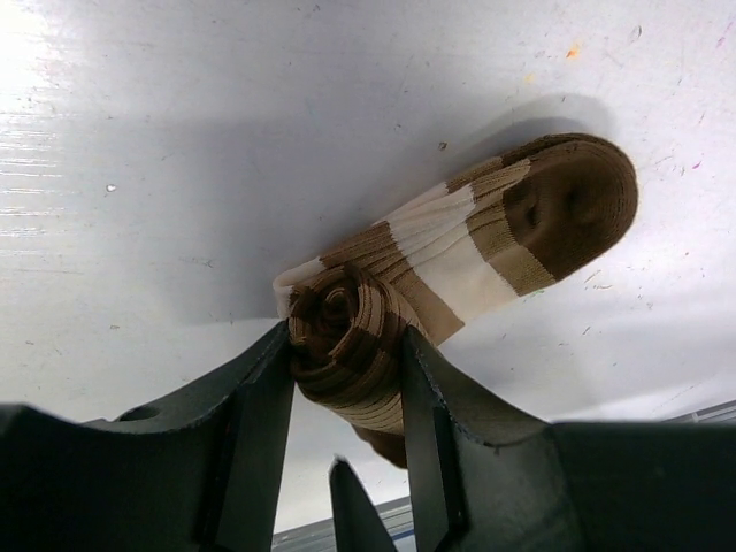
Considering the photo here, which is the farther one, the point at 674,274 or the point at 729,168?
the point at 674,274

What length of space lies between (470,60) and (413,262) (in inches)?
2.52

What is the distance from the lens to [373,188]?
0.132 meters

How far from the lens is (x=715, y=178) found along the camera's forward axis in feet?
0.634

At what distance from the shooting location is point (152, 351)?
146 mm

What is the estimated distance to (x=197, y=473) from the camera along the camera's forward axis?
0.062 meters

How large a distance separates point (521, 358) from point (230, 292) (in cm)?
17.0

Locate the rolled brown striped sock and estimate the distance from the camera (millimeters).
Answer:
(460, 246), 155 millimeters

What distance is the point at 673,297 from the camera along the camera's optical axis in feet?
0.859

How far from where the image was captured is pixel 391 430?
15.9cm

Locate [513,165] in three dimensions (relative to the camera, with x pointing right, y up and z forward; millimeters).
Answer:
(44, 34, 135)

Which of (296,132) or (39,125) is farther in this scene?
(296,132)

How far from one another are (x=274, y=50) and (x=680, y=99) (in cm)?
13.9

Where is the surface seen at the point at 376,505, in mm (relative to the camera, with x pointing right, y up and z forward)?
(8, -167, 330)

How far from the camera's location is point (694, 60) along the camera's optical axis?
142 millimetres

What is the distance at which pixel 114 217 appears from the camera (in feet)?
0.364

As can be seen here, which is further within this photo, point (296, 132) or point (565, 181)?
point (565, 181)

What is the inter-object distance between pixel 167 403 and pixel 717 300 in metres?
0.338
